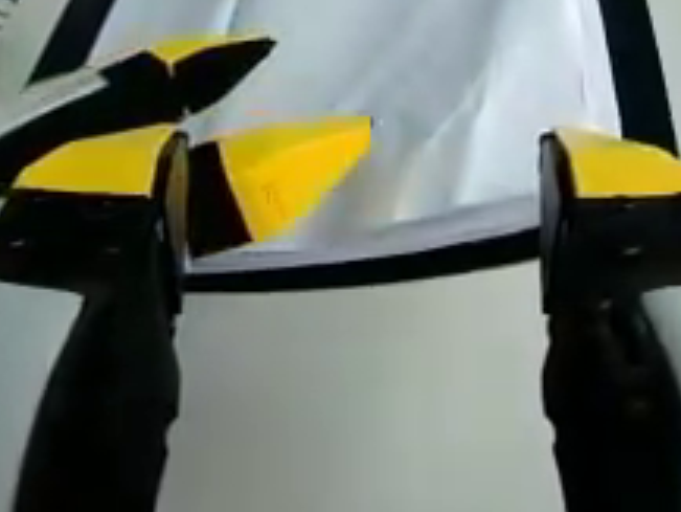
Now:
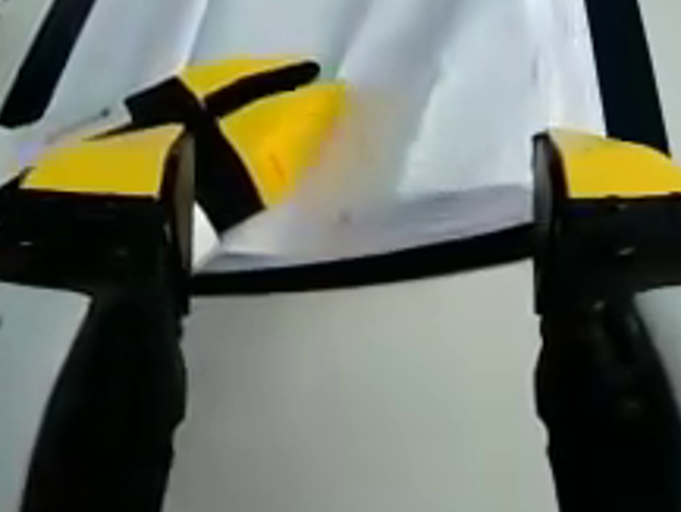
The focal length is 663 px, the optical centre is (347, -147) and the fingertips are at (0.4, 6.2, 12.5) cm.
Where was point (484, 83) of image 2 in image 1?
[506, 97]
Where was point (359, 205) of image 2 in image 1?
[373, 210]
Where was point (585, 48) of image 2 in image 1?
[603, 62]
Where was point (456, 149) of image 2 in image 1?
[476, 160]
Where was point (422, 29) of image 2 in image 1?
[443, 46]
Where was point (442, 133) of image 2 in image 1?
[462, 145]
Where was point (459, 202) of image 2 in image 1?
[476, 208]
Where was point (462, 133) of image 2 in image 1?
[483, 145]
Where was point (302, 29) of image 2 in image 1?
[326, 41]
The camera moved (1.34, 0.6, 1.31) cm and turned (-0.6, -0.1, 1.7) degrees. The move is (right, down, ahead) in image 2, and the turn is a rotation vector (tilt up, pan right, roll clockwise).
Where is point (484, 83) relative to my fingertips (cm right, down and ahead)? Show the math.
In image 1: (506, 97)
Lens distortion: too large to triangulate
Depth ≈ 17.1 cm
Right of the camera ≈ 3.8 cm
Down from the camera ≈ 6.3 cm
Offset = (right, down, depth) − fingertips = (3.8, 6.3, 17.1) − (0.4, 6.2, 12.5) = (3.4, 0.1, 4.6) cm
Between the fingers? no
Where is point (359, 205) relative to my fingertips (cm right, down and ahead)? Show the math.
In image 1: (373, 210)
Lens distortion: too large to triangulate
Depth ≈ 16.9 cm
Right of the camera ≈ 0.3 cm
Down from the camera ≈ 10.0 cm
Offset = (right, down, depth) − fingertips = (0.3, 10.0, 16.9) − (0.4, 6.2, 12.5) = (-0.1, 3.8, 4.4) cm
Between the fingers? no
